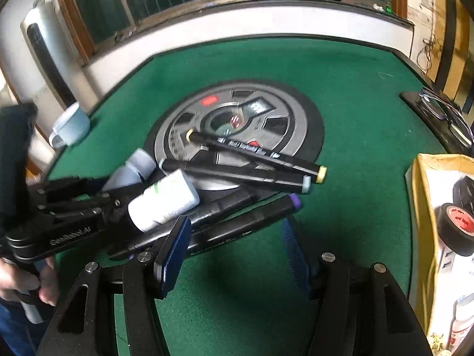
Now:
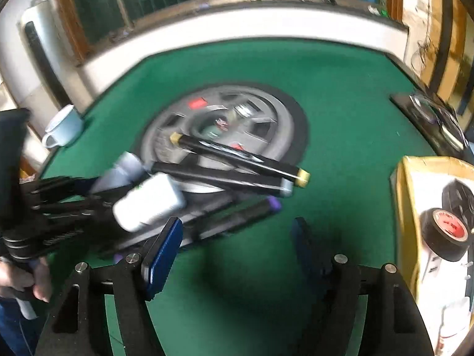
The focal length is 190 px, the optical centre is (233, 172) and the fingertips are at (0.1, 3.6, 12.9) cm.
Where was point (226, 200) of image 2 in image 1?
[244, 197]
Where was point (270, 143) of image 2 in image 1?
[285, 139]
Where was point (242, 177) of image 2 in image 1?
[260, 173]
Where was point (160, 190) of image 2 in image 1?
[175, 187]
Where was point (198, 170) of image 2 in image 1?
[214, 167]
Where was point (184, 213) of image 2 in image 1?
[199, 211]
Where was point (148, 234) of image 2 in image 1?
[161, 233]
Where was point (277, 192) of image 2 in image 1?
[297, 188]
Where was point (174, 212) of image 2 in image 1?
[189, 210]
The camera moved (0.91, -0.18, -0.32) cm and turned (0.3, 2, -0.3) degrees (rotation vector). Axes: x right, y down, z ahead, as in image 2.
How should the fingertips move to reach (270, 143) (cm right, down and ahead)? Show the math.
Match in image 1: (285, 139)
Lens distortion: small
With the camera's turn undone = (285, 139) rotated by (-0.3, -2, 0.3) degrees = (278, 141)
Disparity in x = 278 - 270 = 8 px, too small to triangulate
Depth by eye: about 19.2 cm
Right of the camera = (x - centre x) * depth / focal length = (270 - 233) * 19.2 / 190 = 3.7 cm
Down from the camera = (y - centre y) * depth / focal length = (143 - 172) * 19.2 / 190 = -2.9 cm
From the fingertips = (right, down, depth) - fingertips = (3.7, -2.9, 19.2) - (0.1, 3.6, 12.9) = (3.6, -6.5, 6.3) cm
Between the fingers? no
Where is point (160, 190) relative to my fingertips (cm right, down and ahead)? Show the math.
Match in image 1: (175, 187)
Lens distortion: small
With the camera's turn undone = (175, 187) rotated by (-0.3, -2, 0.3) degrees = (168, 188)
Disparity in x = 168 - 160 = 8 px, too small to triangulate
Depth by eye: about 13.6 cm
Right of the camera: about -5.6 cm
Down from the camera: about 1.4 cm
From the fingertips = (right, down, depth) - fingertips = (-5.6, 1.4, 13.6) - (0.1, 3.6, 12.9) = (-5.7, -2.2, 0.7) cm
Between the fingers? no
